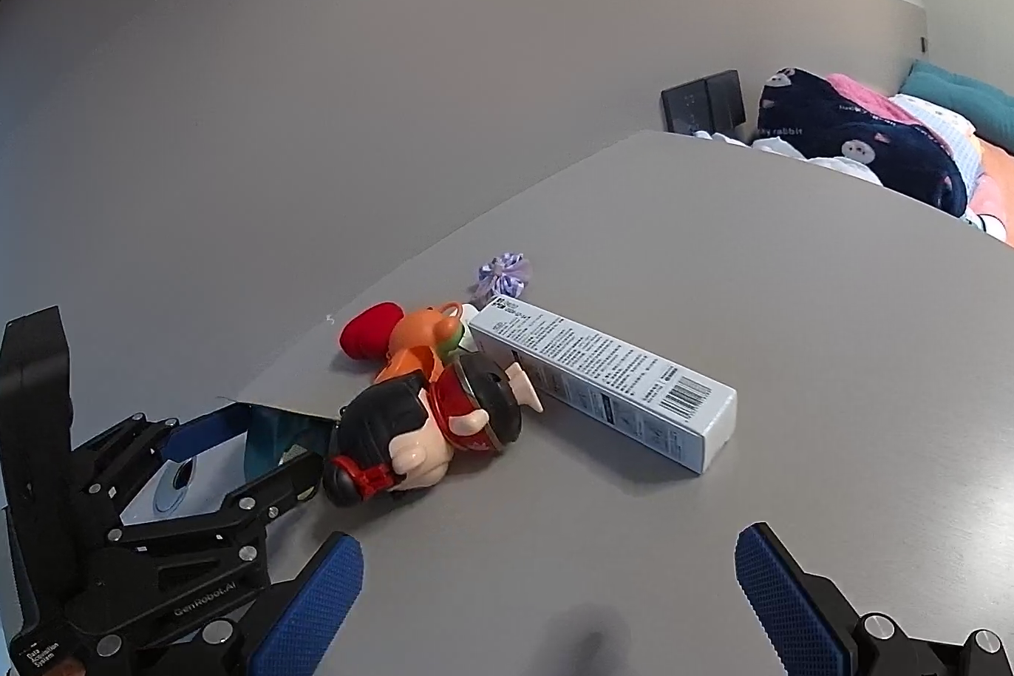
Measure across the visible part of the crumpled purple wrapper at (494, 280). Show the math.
Physical span ≈ 3.9 cm
Edges: (473, 287), (529, 269)
Span in pixels = √((529 − 473)² + (287 − 269)²) = 59 px
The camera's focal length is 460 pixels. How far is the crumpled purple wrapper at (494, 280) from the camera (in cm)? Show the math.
Distance from the camera = focal length × physical span / span in pixels = 460 × 3.9 / 59 = 30.4 cm
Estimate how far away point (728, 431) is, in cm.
17.6
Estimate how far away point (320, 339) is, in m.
0.33
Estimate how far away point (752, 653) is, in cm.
12.7
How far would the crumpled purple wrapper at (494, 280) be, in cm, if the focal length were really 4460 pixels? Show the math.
Distance from the camera = focal length × physical span / span in pixels = 4460 × 3.9 / 59 = 294.8 cm
